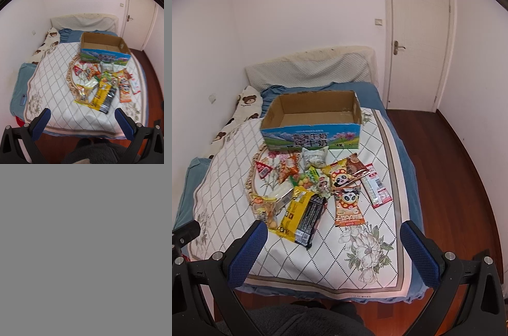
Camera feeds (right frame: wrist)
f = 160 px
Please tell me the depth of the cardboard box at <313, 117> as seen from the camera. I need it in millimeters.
658 millimeters
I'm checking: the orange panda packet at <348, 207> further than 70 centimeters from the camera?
No
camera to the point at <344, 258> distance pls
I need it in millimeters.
424 millimeters
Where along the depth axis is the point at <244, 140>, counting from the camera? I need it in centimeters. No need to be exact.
62 centimeters
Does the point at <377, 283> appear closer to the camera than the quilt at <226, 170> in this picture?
Yes
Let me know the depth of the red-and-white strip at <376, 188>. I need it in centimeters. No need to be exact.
48 centimeters
